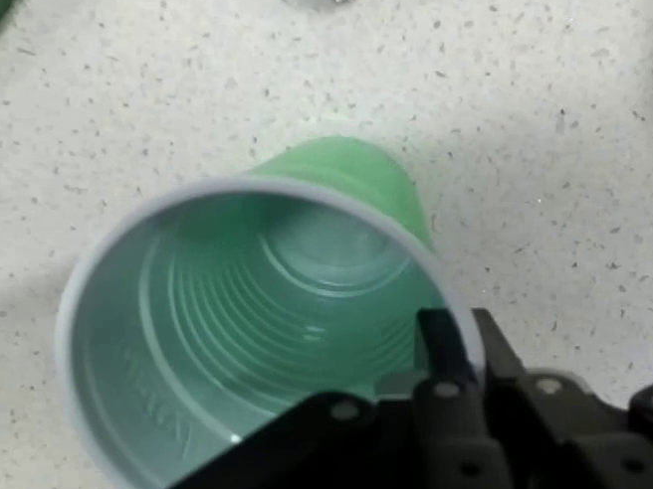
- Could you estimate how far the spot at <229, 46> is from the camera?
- 9.9 inches
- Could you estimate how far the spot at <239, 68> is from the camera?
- 10.0 inches
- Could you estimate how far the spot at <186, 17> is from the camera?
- 9.9 inches
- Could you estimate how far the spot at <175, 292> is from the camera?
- 7.9 inches
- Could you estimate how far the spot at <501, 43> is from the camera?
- 9.5 inches
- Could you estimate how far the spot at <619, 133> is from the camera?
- 9.7 inches
